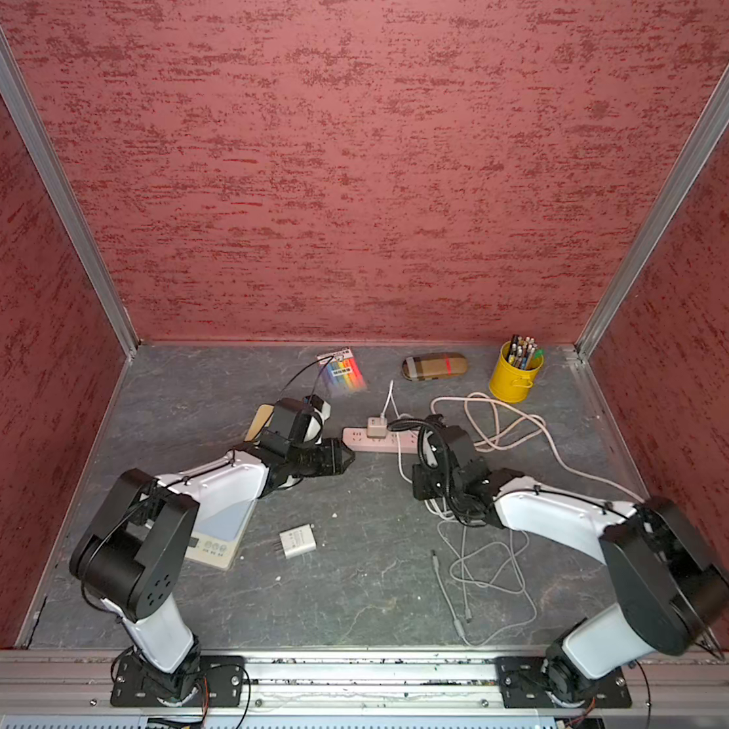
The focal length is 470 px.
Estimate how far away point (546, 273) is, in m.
1.096
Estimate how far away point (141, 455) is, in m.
1.031
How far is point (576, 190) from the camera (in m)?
0.946
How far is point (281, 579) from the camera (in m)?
0.861
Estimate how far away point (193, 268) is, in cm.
108.8
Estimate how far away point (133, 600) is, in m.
0.460
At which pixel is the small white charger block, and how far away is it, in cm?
(298, 540), 88.2 cm
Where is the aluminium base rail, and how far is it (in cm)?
(42, 719), 99.6 cm
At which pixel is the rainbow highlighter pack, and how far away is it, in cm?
(343, 377), 115.5 cm
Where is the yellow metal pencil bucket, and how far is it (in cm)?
(509, 383), 107.0 cm
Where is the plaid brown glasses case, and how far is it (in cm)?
(414, 368), 114.8 cm
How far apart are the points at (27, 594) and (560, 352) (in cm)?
129.3
